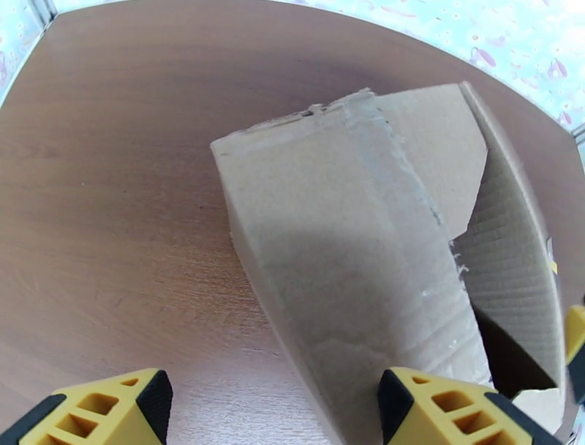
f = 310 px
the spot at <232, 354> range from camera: 0.238m
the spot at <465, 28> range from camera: 0.335m
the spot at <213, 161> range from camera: 0.270m
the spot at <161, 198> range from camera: 0.257m
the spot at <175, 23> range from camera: 0.305m
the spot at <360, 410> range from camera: 0.086m
